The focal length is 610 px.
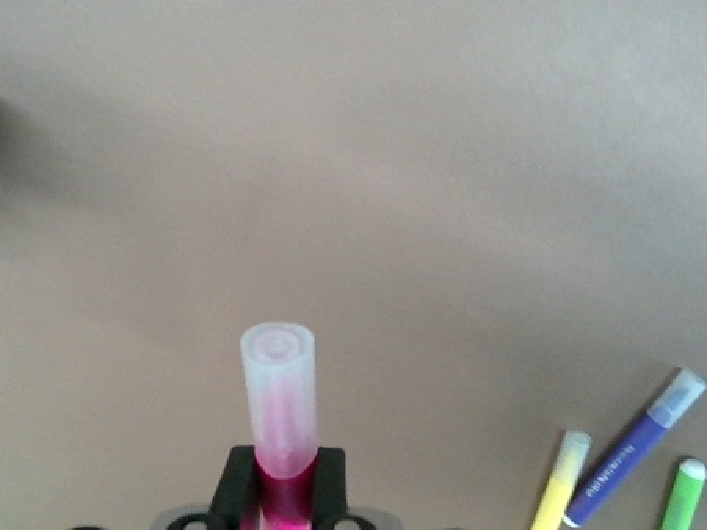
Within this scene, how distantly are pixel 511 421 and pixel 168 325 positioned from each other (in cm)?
22.2

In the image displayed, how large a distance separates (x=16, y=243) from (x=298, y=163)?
0.552ft

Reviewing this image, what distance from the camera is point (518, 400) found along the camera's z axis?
381 millimetres

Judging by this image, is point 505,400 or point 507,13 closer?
point 507,13

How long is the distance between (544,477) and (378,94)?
0.896 feet

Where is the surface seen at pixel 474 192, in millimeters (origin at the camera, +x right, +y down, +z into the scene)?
(63, -38, 326)

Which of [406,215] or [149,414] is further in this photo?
[149,414]

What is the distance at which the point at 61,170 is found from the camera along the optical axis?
318 mm

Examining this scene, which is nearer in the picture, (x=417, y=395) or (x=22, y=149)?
(x=22, y=149)

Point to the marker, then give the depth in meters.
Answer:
[284,428], 0.136 meters

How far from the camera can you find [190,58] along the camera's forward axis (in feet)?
0.972

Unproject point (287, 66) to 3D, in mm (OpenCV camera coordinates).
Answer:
(-33, -97, 299)

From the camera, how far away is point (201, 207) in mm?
328

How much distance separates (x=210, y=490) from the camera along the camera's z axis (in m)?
0.410

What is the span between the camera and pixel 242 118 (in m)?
0.308

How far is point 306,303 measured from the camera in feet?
1.157

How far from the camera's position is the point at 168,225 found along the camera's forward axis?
33.2cm

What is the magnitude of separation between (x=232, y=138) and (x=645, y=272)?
0.237 m
